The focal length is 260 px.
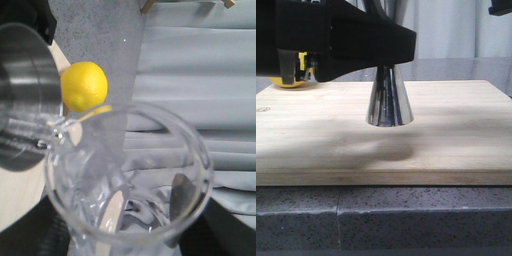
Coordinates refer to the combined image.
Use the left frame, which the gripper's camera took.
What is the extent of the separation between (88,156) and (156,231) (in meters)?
0.05

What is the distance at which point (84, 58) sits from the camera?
0.47 metres

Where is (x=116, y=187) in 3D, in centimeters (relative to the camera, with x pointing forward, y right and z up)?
(12.4, -0.5, -2.8)

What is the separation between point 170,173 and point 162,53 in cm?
71.0

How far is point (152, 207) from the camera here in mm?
124

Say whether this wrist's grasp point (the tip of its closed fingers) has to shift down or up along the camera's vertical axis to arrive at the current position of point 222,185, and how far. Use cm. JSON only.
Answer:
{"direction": "down", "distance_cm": 9.7}

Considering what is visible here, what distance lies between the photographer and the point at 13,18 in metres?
0.11

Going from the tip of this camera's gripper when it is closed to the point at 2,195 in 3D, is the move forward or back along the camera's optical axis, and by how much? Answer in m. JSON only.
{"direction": "forward", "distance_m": 0.162}

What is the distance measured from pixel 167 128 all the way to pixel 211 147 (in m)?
0.51

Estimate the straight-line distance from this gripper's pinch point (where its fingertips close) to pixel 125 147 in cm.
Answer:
3.2

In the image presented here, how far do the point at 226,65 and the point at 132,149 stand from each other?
673 mm

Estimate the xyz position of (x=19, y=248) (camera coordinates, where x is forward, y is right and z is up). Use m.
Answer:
(0.065, -0.026, -0.029)

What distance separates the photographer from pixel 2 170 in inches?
11.03

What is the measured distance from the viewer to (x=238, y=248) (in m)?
0.07

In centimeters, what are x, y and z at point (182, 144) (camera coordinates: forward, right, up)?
(15.2, 3.1, -0.9)

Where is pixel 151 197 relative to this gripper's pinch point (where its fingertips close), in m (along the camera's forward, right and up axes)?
(0.008, 0.011, -0.004)

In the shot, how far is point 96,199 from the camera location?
118mm

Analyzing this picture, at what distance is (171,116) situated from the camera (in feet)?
0.63

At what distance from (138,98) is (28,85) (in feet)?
2.20

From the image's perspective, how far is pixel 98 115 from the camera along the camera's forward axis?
10.7 cm

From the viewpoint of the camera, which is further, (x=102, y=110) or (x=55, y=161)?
(x=102, y=110)

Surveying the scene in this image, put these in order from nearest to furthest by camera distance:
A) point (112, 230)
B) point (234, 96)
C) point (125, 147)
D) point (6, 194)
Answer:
1. point (112, 230)
2. point (125, 147)
3. point (6, 194)
4. point (234, 96)

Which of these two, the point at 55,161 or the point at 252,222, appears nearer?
the point at 55,161

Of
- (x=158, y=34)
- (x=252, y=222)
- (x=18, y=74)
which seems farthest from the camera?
(x=158, y=34)

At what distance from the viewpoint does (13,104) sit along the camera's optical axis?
0.320ft
